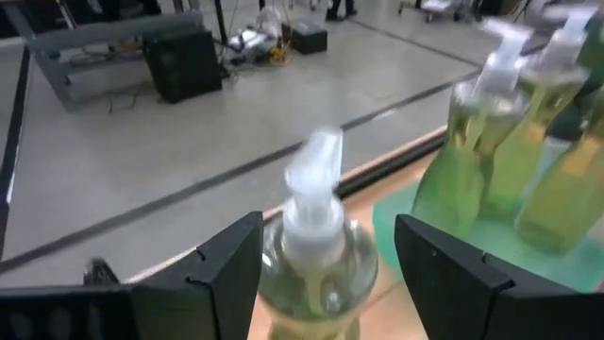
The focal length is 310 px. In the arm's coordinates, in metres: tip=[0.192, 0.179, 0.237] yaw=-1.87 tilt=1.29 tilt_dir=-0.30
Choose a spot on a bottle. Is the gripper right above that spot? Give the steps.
Bottle: at (316, 274)
Going straight down, the gripper lands at: (329, 267)
Offset right in the image: about -0.005 m
Offset up in the image: about 0.000 m
Image right, in the arm's axes = (cos(yaw), sin(yaw)) = (cos(-1.87), sin(-1.87)) = (-0.295, -0.956)
Image up, in the arm's axes = (-sin(yaw), cos(yaw)) = (0.956, -0.295)
Move = offset right * image right + offset up * image up = -0.005 * (-0.295, -0.956) + 0.000 * (0.956, -0.295) = (0.001, 0.005) m
New position = tip + move = (0.192, 0.179) + (0.001, 0.005) = (0.193, 0.184) m
Distance to move = sqrt(0.001^2 + 0.005^2) = 0.005 m
Lined up (within 0.02 m)? 0.005 < 0.02, so yes
